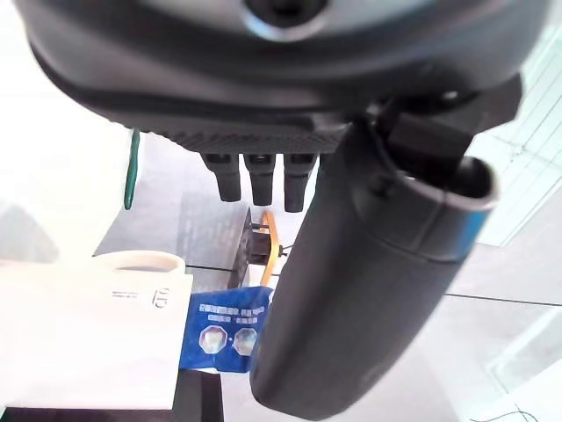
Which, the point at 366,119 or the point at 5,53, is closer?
the point at 366,119

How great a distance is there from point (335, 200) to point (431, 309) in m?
0.04

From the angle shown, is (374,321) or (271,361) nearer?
(374,321)

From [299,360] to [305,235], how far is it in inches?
1.64

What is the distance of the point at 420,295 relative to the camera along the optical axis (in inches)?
2.44

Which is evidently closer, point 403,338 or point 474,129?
point 474,129

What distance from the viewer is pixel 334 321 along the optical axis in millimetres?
72

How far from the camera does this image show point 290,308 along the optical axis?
0.08 meters

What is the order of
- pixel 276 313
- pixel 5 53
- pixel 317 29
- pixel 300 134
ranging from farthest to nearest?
1. pixel 5 53
2. pixel 276 313
3. pixel 300 134
4. pixel 317 29

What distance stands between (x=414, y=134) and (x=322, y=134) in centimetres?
2.0

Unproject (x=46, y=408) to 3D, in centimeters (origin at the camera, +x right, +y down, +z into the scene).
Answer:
(-12.1, 9.6, 13.4)

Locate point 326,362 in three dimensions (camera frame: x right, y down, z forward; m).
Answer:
(0.013, 0.043, 0.081)

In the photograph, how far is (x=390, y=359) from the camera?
7.6cm

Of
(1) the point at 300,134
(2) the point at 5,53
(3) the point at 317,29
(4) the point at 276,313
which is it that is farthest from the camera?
(2) the point at 5,53

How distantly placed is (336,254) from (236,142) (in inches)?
1.58

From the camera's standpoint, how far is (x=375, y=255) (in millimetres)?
59

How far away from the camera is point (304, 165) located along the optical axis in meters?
0.13

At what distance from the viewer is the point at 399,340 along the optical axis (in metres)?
0.07

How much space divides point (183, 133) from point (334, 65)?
39 mm

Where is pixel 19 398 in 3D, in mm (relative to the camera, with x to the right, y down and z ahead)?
(-125, 85, 125)

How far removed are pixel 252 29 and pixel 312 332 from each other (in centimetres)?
7.4

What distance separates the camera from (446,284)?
2.46 inches

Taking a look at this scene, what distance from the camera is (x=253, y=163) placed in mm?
136
